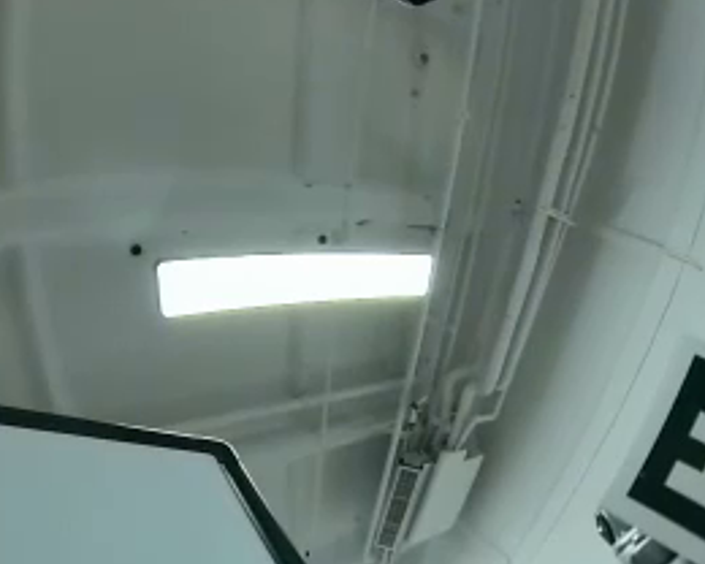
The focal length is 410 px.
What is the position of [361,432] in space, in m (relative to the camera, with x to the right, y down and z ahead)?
(0.076, 1.026, 2.725)

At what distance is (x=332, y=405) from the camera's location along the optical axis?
2.709 metres

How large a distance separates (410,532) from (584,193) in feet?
8.967

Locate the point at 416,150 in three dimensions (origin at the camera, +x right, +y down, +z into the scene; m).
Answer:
(0.408, -0.865, 2.837)

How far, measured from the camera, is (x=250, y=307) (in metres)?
1.507

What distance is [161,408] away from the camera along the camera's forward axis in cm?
217.2

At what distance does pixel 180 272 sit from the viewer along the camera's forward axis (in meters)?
1.335

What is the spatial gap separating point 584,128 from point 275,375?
226.4cm

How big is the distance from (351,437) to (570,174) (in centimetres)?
209.0

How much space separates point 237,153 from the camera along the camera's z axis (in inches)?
87.91

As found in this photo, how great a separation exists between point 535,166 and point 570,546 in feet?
8.563

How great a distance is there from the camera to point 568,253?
2720 millimetres

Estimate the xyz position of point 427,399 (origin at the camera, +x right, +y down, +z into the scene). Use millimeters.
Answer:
(518, 773, 2707)

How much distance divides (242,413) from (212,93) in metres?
1.731

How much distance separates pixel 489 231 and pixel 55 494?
110.97 inches

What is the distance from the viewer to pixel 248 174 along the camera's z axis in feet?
7.475

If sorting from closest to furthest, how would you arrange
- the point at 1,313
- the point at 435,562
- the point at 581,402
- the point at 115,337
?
the point at 1,313, the point at 115,337, the point at 581,402, the point at 435,562

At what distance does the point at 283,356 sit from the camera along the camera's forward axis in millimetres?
2562

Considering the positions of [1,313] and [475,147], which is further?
[475,147]

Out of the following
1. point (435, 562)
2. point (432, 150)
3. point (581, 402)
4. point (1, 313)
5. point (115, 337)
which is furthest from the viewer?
point (435, 562)

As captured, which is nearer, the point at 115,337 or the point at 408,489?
the point at 115,337

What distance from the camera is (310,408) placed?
2632mm

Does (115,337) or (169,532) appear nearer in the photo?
(169,532)
